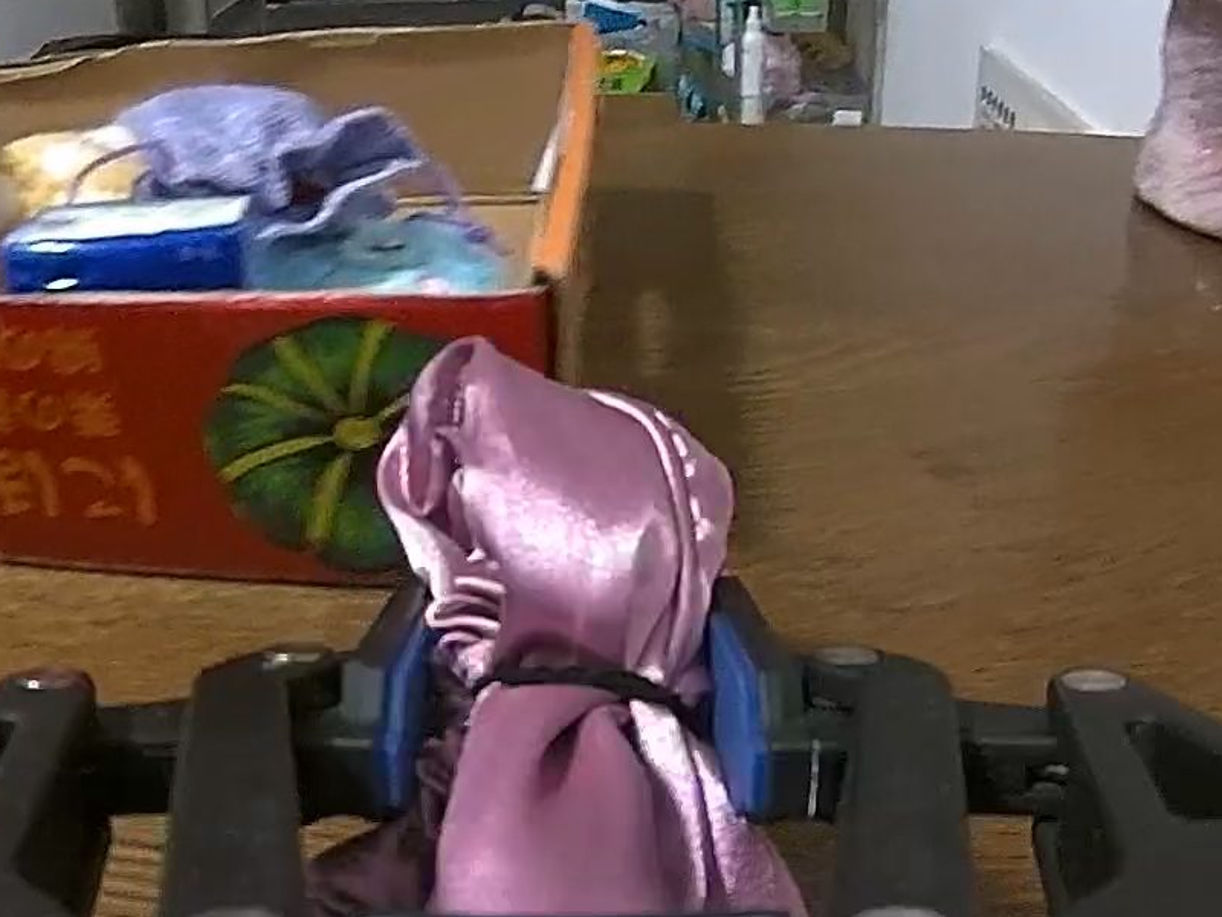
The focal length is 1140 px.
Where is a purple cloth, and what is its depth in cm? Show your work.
Location: (258, 141)
Endpoints: (142, 162), (433, 162)
Size in pixels = 433 - 142 = 291 px
Real size ~ 7.3 cm
Distance = focal length * real size / size in pixels = 1140 * 7.3 / 291 = 28.6 cm
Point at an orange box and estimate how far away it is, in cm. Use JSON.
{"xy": [206, 437], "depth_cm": 21.8}
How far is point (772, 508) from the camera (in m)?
0.26
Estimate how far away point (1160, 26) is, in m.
0.89
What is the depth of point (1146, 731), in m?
0.08
